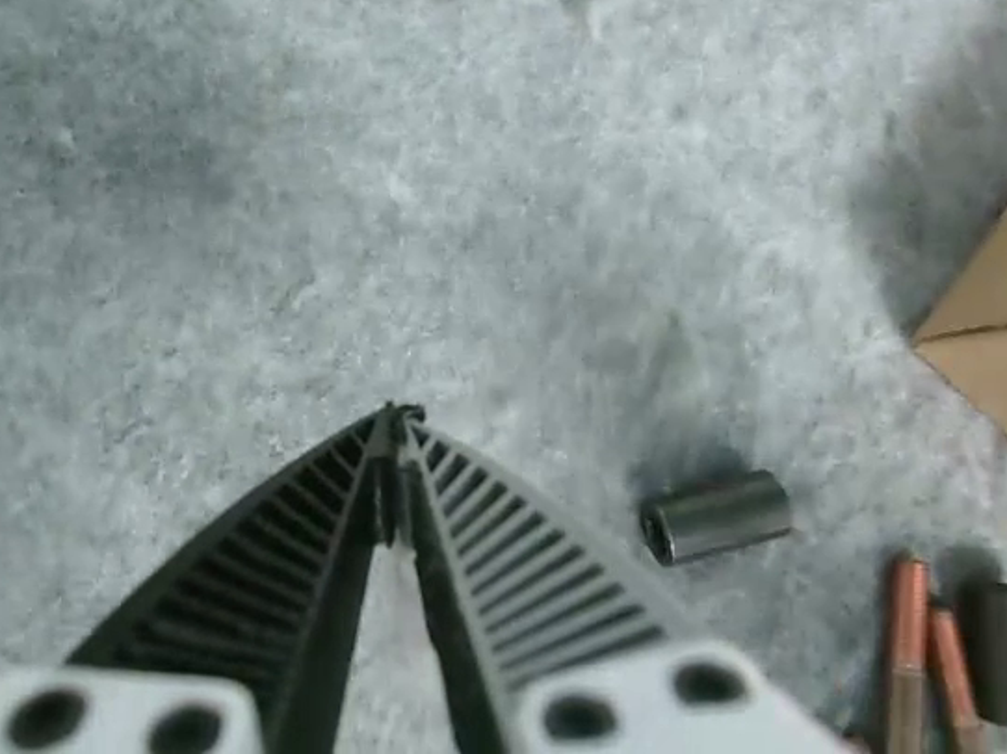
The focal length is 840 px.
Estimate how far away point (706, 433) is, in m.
0.216
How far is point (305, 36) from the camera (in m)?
0.222
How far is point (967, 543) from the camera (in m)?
0.218
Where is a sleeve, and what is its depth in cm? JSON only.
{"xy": [716, 519], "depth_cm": 20.3}
